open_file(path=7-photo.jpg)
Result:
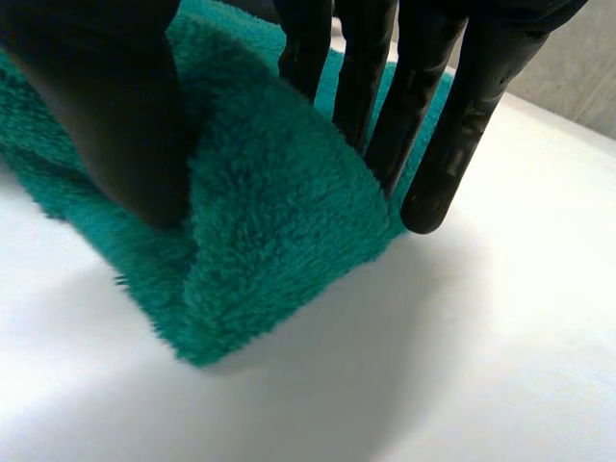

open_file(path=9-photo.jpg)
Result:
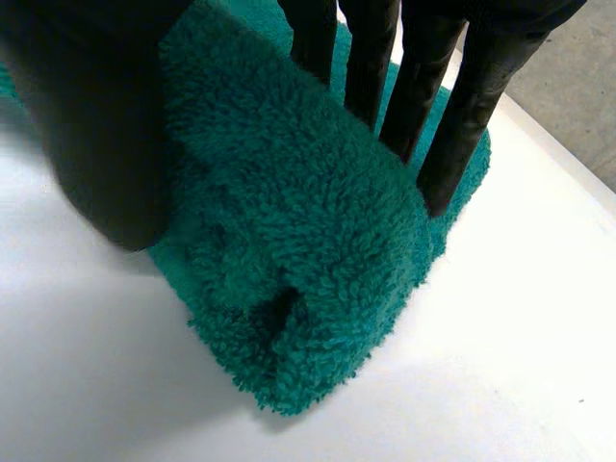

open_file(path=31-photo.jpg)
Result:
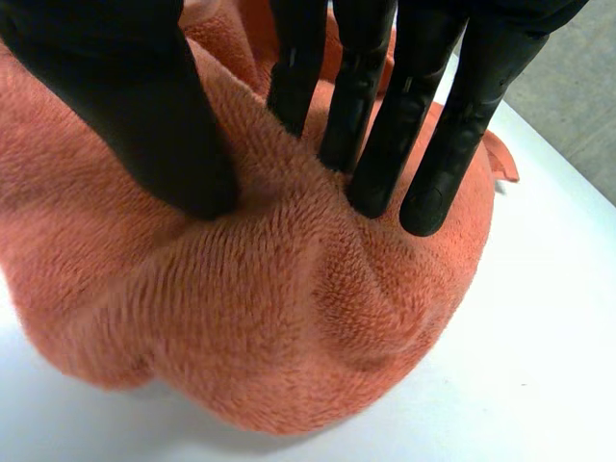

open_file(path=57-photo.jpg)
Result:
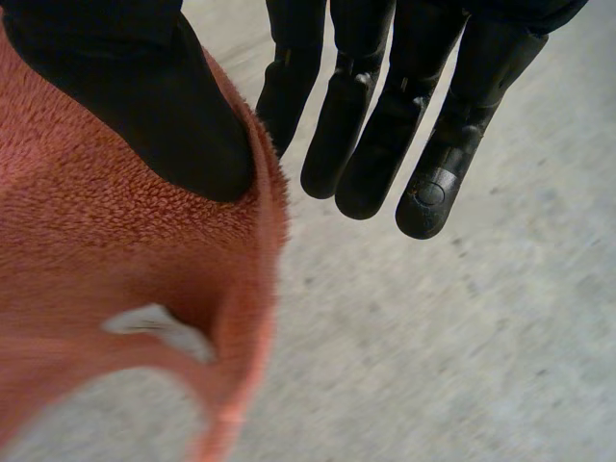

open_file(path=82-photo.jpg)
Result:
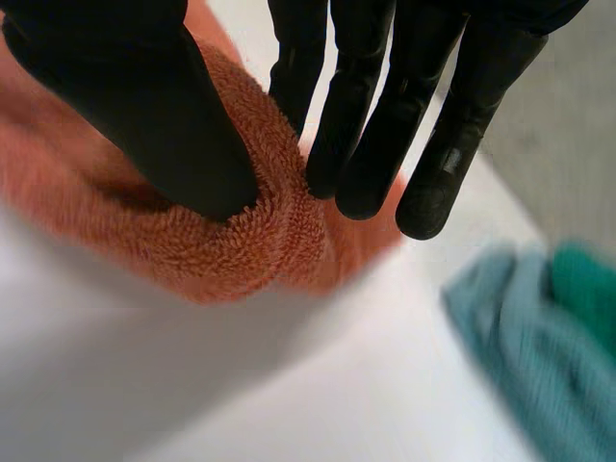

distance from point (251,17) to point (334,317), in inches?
13.2

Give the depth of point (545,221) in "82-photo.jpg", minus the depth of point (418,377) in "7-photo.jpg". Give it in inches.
20.4

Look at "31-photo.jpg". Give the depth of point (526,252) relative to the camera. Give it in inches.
11.6

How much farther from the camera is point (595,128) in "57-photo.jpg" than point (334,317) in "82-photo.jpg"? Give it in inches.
20.6

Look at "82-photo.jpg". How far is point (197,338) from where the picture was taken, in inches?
7.1

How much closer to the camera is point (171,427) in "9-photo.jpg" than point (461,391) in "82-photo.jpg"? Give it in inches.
7.1

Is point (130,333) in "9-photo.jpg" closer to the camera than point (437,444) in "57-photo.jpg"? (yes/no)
Yes

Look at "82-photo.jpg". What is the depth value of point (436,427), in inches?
9.4

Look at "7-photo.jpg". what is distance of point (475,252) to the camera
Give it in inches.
6.7

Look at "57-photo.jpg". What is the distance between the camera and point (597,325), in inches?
25.6

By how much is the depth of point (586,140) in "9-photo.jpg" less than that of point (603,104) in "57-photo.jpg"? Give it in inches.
7.2

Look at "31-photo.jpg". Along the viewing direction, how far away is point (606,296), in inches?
12.5

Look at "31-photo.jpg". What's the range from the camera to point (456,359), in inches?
7.2

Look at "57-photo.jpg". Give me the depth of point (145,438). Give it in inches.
18.7

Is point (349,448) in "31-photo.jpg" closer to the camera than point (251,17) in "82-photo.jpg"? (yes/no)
Yes

